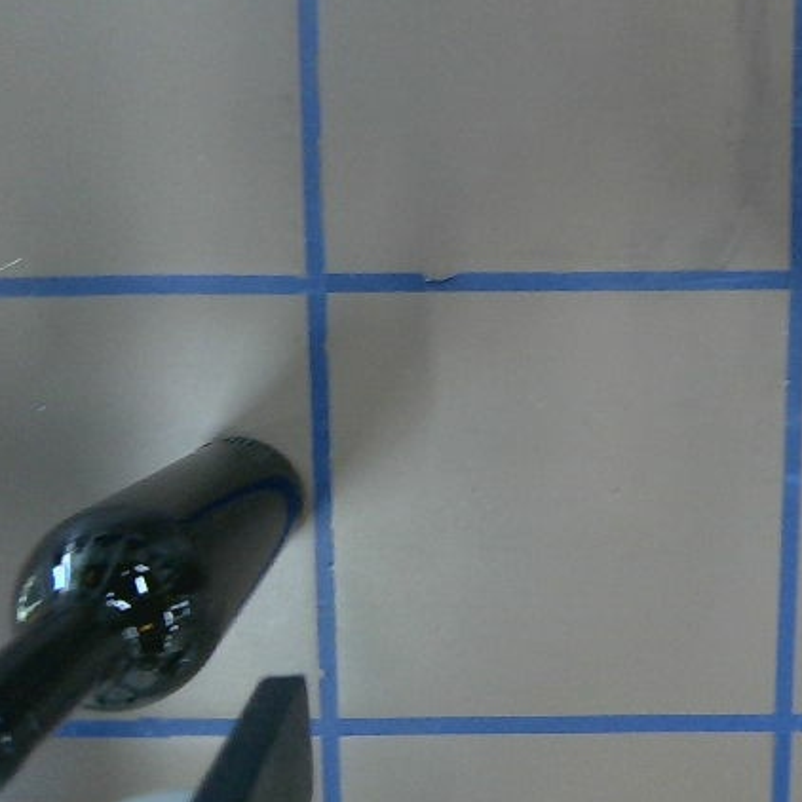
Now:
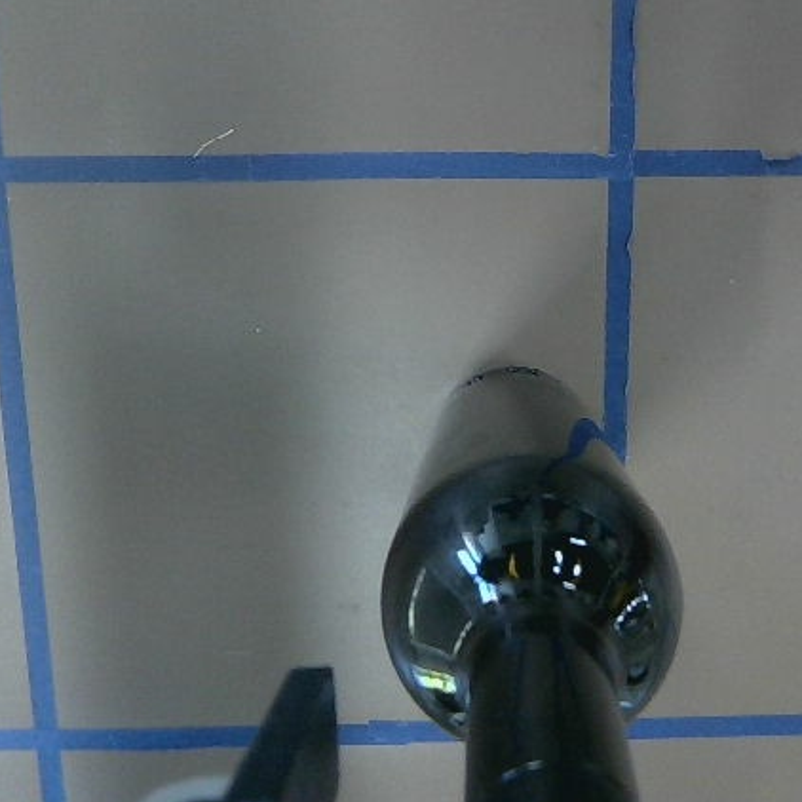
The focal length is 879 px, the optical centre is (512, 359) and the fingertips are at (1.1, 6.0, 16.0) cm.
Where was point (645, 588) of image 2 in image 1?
[189, 599]
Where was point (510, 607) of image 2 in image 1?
[68, 598]
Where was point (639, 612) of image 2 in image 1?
[180, 613]
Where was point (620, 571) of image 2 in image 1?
[166, 588]
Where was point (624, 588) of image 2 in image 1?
[168, 598]
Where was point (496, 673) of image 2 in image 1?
[32, 629]
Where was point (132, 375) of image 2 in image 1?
out of view
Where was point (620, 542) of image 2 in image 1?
[172, 572]
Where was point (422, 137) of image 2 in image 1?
[166, 264]
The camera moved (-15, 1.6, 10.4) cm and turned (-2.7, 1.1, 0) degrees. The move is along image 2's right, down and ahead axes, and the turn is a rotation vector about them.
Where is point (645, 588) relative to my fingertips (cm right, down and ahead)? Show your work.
Match in image 1: (189, 599)
Lens distortion: small
Without the rotation = (189, 599) rotated by (2.7, -1.1, 0) degrees = (174, 557)
Disparity in x = 174 - 645 = -471 px
Pixels from centre = 174 - 512 = -338 px
Depth = (focal length * move right - pixels from centre * move ahead) / disparity = (879 * (-15) - (-338) * 10.4) / (-471) = (-13185 - (-3515.2)) / (-471) = -9669.8 / (-471) = 20.5 cm
Right of the camera = (x - centre x) * depth / focal length = (645 - 512) * 20.5 / 879 = 3.1 cm
Down from the camera = (y - centre y) * depth / focal length = (588 - 359) * 20.5 / 879 = 5.3 cm
From the fingertips = (right, down, depth) - fingertips = (3.1, 5.3, 20.5) - (1.1, 6.0, 16.0) = (2.0, -0.7, 4.5) cm
Between the fingers? no
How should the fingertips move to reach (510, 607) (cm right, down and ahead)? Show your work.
Match in image 1: (68, 598)
Lens distortion: small
Without the rotation = (68, 598) rotated by (2.7, -1.1, 0) degrees = (52, 556)
Disparity in x = 52 - 510 = -458 px
Pixels from centre = 52 - 512 = -460 px
Depth = (focal length * move right - pixels from centre * move ahead) / disparity = (879 * (-15) - (-460) * 10.4) / (-458) = (-13185 - (-4784)) / (-458) = -8401 / (-458) = 18.3 cm
Right of the camera = (x - centre x) * depth / focal length = (510 - 512) * 18.3 / 879 = 0.0 cm
Down from the camera = (y - centre y) * depth / focal length = (607 - 359) * 18.3 / 879 = 5.2 cm
From the fingertips = (right, down, depth) - fingertips = (0.0, 5.2, 18.3) - (1.1, 6.0, 16.0) = (-1.1, -0.8, 2.3) cm
Between the fingers? no
